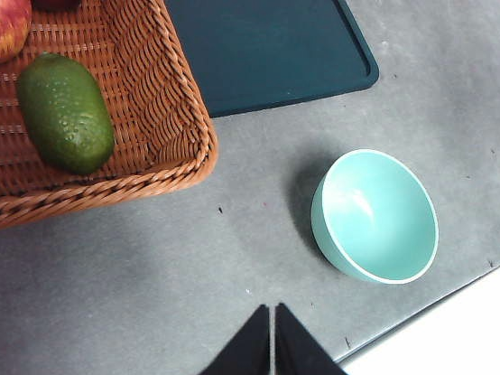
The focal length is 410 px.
Is the right half of the image free of the part of the wicker basket at pixel (171, 108)?
(A) no
(B) yes
(B)
To get the avocado closer to the gripper, should someone slide it left or right in the camera image?
(A) left
(B) right
(B)
